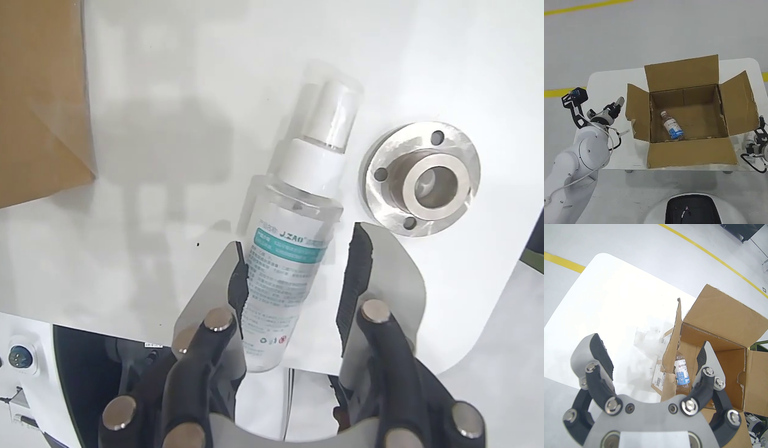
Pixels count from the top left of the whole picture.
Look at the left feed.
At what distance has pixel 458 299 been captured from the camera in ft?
0.517

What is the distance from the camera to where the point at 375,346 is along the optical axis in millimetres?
72

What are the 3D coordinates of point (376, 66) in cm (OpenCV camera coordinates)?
(4.7, -7.2, 13.3)

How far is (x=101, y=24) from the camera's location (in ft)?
0.474

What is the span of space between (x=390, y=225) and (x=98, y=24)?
0.170 metres

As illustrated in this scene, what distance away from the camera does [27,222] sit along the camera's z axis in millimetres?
180

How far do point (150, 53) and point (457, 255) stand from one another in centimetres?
18.7

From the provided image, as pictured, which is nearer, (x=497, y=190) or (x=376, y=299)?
(x=376, y=299)

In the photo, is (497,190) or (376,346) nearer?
(376,346)

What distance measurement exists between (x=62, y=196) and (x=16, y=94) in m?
0.070

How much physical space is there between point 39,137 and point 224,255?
92 mm

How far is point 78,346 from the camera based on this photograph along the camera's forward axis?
585mm

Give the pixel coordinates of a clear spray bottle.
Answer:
[287,255]

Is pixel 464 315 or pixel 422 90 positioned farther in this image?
pixel 464 315

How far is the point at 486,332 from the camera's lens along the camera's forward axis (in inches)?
31.99

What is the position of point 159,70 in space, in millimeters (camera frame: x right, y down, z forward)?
(-54, -72, 147)

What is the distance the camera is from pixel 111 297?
0.620 feet

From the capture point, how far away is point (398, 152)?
0.462ft

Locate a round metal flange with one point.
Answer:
(421, 179)
